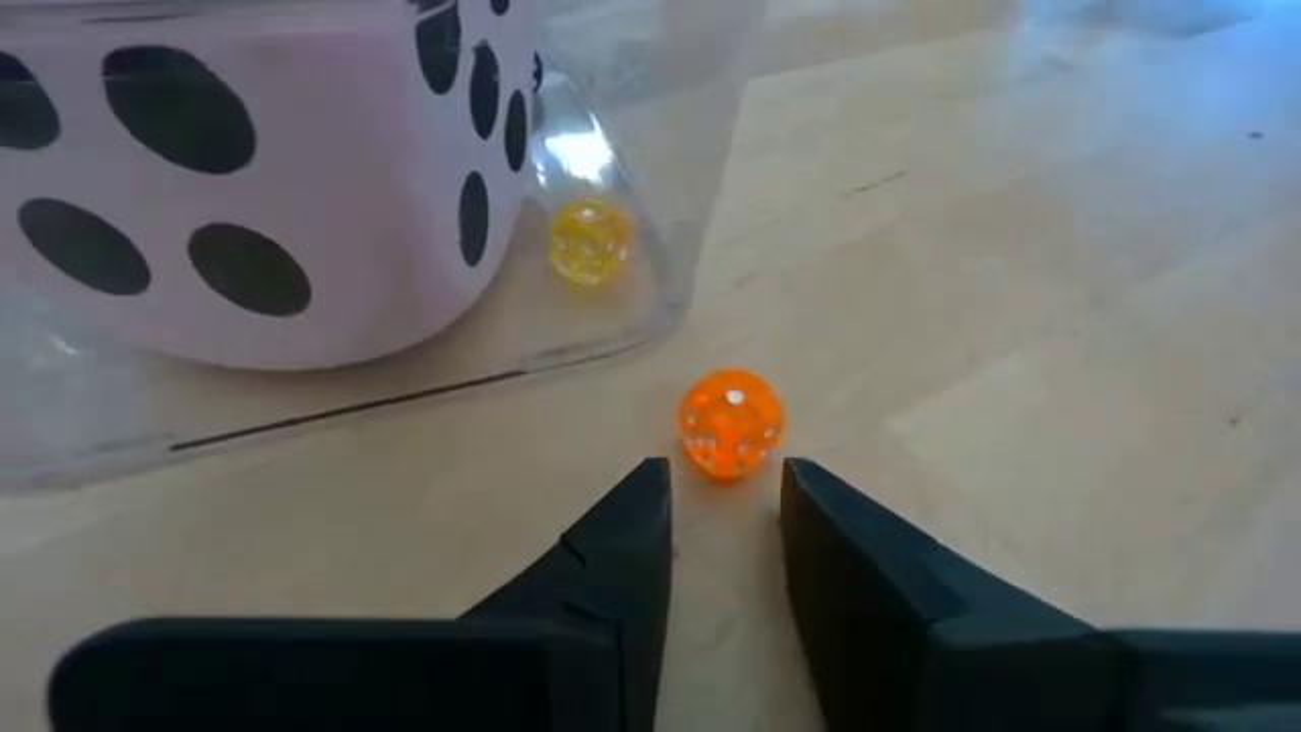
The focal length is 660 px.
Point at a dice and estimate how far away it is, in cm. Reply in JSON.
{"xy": [594, 222], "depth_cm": 14.8}
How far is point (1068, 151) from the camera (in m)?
0.22
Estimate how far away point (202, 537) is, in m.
0.10
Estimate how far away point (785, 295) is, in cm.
15.4
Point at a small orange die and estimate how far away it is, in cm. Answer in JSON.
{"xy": [728, 409], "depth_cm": 11.9}
